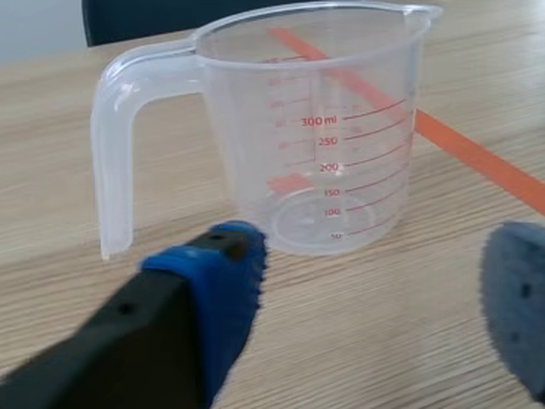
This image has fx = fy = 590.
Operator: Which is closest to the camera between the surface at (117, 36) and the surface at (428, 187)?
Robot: The surface at (428, 187), I think.
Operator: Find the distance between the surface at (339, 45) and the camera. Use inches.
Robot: 10.3 inches, roughly.
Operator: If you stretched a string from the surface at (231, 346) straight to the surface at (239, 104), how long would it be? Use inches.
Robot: Around 4.1 inches.
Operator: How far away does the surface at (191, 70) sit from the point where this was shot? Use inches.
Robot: Looks like 8.6 inches.
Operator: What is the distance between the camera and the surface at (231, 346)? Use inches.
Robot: Looks like 5.0 inches.
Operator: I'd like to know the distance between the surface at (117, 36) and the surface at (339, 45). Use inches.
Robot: Around 19.5 inches.
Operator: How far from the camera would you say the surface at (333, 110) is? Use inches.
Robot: The surface at (333, 110) sits about 8.0 inches away.
